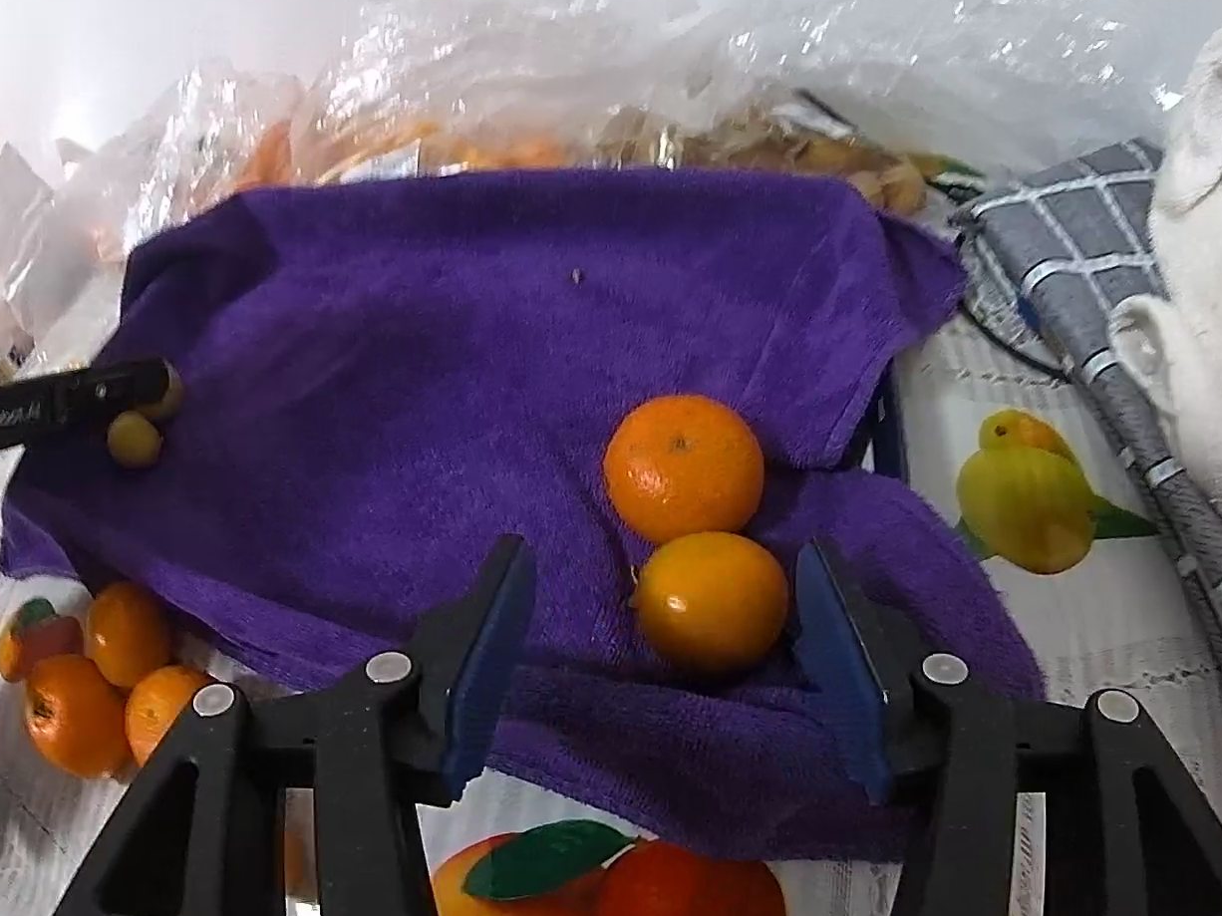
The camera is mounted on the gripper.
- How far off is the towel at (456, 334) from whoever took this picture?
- 22.8 cm
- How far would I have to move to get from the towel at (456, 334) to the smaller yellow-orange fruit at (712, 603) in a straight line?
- 15.3 cm
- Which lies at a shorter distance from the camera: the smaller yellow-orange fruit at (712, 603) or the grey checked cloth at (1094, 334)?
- the smaller yellow-orange fruit
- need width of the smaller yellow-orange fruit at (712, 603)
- 3.4 cm
